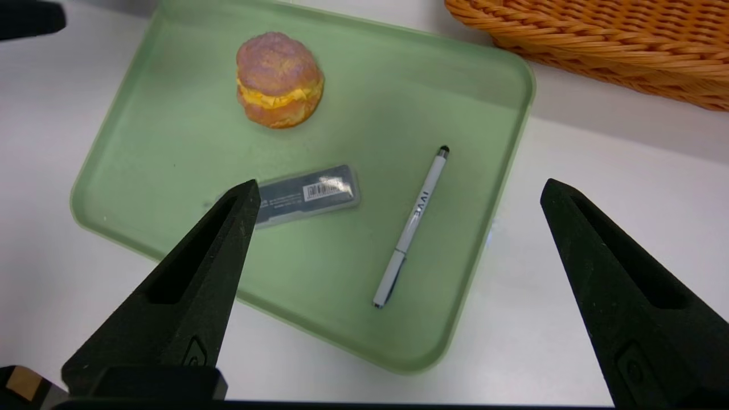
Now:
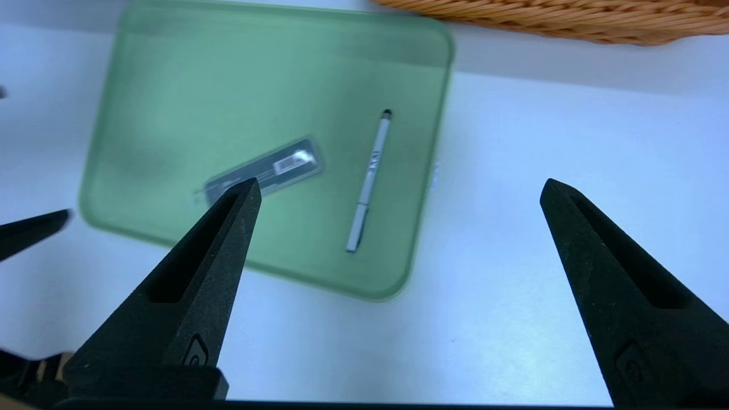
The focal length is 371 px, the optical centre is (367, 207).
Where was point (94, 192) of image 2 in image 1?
[93, 187]
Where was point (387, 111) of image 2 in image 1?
[444, 148]
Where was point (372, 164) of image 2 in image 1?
[419, 206]
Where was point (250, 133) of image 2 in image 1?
[282, 149]
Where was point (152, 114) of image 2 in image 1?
[175, 110]
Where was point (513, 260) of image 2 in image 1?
[578, 350]
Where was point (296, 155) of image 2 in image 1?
[330, 181]
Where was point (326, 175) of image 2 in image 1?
[361, 210]
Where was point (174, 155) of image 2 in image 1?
[190, 160]
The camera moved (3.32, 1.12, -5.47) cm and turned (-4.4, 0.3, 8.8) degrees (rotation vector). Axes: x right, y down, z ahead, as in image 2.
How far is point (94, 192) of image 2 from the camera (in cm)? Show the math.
In image 1: (93, 187)
Lens distortion: small
Corrected for the turn = (93, 187) rotated by (4.4, -0.3, -8.8) degrees = (87, 201)
Disparity in y = 201 - 192 = 9 px, too small to triangulate
Depth ~ 42.2 cm
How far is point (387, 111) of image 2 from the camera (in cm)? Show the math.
In image 1: (444, 148)
Lens distortion: small
Corrected for the turn = (444, 148) rotated by (4.4, -0.3, -8.8) degrees = (431, 107)
Disparity in x = 431 - 387 = 44 px
Pixels from centre = 431 - 367 = 64 px
Depth = (focal length * move right - pixels from centre * move ahead) / disparity = (371 * 3.32 - 64 * (-5.47)) / 44 = (1231.72 - (-350.08)) / 44 = 1581.8 / 44 = 35.9 cm
